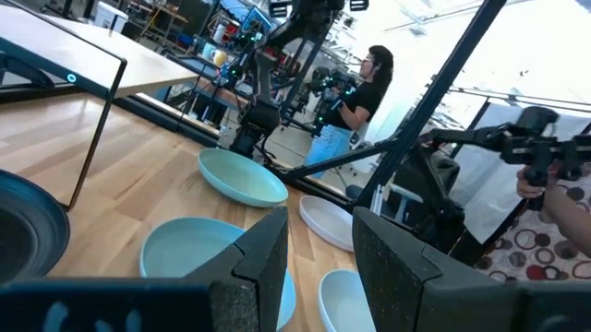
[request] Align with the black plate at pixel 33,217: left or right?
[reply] left
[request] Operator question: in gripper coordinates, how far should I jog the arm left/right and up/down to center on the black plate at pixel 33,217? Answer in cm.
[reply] 26.2 cm left, 8.4 cm down
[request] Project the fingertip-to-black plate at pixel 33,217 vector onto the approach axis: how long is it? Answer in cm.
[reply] 15.1 cm
